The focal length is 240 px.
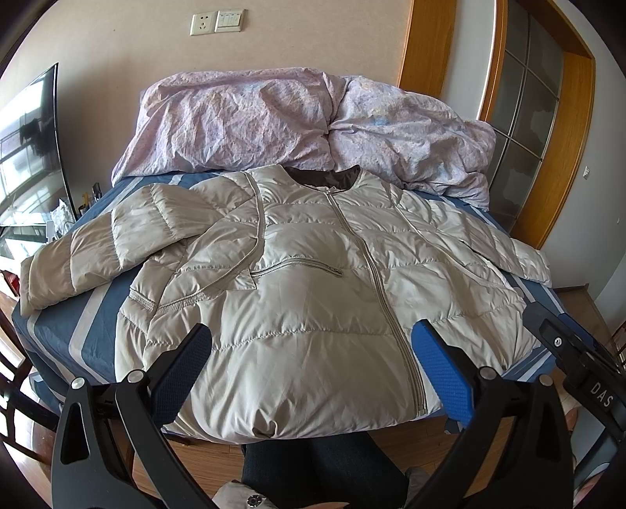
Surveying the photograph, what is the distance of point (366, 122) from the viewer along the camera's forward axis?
0.576 m

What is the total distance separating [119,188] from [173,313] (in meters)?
0.501

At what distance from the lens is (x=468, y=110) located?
0.630 metres

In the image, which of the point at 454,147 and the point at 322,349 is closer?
the point at 322,349

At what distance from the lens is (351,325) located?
0.227 metres

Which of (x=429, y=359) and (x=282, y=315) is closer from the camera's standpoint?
(x=429, y=359)

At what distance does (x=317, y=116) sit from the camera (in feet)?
1.848

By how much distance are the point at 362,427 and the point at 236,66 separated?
85.4 cm

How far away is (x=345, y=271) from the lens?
306 mm

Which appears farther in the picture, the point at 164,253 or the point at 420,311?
the point at 164,253

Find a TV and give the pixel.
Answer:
(27, 149)

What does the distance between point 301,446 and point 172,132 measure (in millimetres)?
774

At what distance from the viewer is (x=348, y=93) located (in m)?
0.565

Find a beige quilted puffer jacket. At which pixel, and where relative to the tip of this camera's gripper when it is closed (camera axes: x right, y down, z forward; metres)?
(313, 282), offset (0.001, -0.006, 0.120)

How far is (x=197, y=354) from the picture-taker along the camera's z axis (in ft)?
0.297

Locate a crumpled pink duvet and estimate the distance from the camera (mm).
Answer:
(294, 121), 545 mm

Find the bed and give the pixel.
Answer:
(94, 333)

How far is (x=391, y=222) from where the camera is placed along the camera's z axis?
438 millimetres

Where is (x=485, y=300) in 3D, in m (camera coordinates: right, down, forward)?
(0.261, 0.070, 0.291)

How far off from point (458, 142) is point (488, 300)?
1.816 feet

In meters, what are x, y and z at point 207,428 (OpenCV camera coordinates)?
(-0.081, 0.134, 0.137)
